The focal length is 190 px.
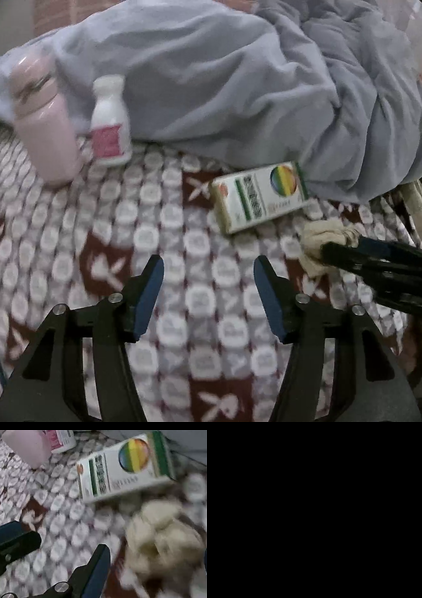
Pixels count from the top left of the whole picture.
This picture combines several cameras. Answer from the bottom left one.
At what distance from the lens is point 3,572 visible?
0.433ft

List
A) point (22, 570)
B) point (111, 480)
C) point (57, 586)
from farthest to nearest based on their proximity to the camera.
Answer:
1. point (22, 570)
2. point (111, 480)
3. point (57, 586)

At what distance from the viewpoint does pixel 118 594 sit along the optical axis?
0.521 feet

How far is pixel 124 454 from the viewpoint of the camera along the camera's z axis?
0.577 feet

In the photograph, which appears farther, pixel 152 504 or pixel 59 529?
pixel 59 529

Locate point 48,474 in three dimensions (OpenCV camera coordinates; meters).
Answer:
(-0.102, -0.067, 0.338)

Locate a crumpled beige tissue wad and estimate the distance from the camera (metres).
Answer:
(162, 537), 0.112 metres

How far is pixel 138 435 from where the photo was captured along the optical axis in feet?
0.595

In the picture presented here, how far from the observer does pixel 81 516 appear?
0.237 meters

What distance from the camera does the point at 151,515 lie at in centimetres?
12.9

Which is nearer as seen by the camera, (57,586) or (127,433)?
(57,586)

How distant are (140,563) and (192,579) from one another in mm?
45

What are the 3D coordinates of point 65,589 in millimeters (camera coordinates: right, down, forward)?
(-18, 33, 82)

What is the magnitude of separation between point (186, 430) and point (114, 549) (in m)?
0.125

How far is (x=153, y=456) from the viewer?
6.32 inches

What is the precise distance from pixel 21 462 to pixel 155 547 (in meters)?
0.432

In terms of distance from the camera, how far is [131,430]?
0.600ft

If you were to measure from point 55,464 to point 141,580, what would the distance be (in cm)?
26.6
